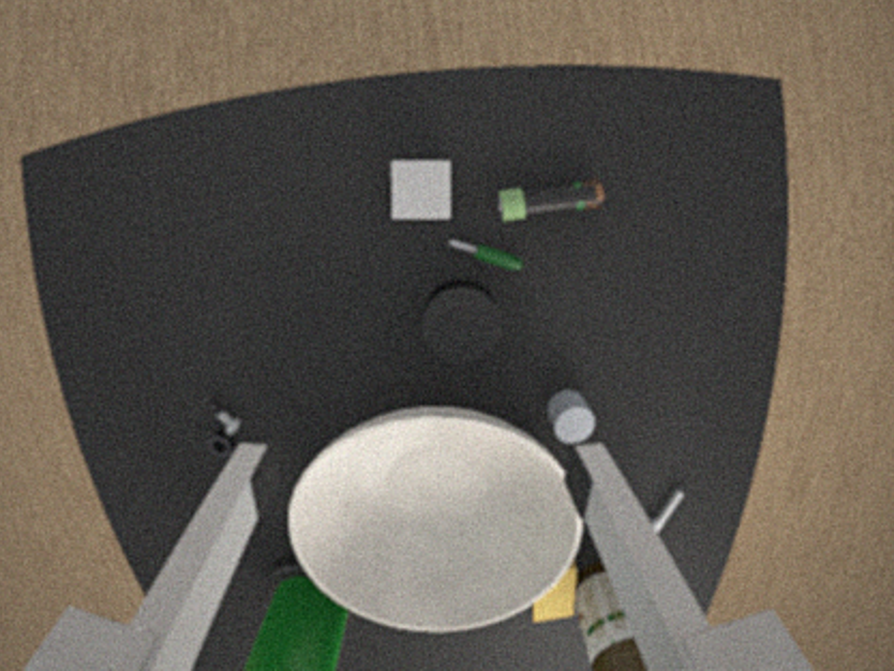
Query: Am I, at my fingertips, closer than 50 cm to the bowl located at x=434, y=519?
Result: yes
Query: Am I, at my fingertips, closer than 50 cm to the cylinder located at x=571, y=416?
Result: yes
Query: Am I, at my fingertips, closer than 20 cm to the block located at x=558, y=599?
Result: no
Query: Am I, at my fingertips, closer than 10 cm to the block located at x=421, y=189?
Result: no
